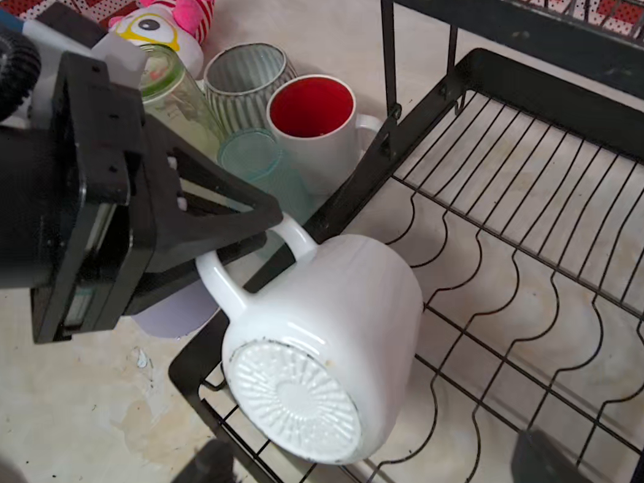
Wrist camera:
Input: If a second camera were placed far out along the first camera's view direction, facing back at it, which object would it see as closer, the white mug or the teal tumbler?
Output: the teal tumbler
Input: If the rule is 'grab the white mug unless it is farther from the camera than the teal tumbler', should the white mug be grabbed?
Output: yes
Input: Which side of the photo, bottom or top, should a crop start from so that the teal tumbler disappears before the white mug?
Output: top
